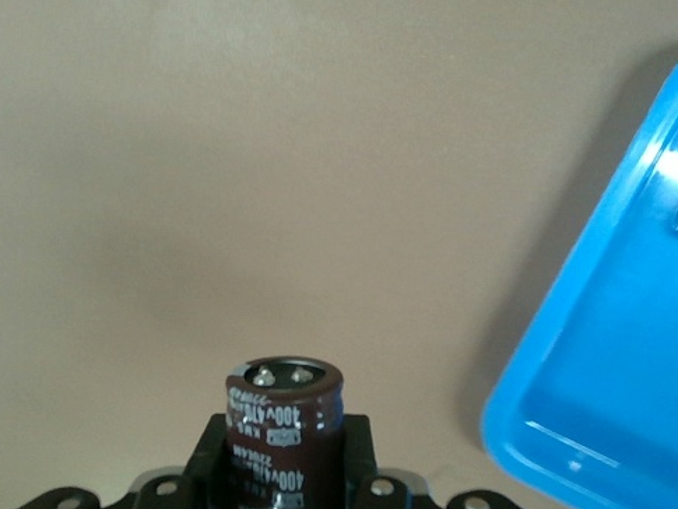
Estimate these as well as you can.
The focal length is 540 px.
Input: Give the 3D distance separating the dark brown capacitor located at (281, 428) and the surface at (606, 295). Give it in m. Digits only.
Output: 0.256
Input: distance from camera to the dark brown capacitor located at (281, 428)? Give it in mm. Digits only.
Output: 126
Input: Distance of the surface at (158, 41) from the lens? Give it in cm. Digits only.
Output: 34.4
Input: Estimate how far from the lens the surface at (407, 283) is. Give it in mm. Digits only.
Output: 340
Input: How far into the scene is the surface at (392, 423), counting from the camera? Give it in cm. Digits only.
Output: 35.7
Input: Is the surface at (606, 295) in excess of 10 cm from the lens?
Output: yes
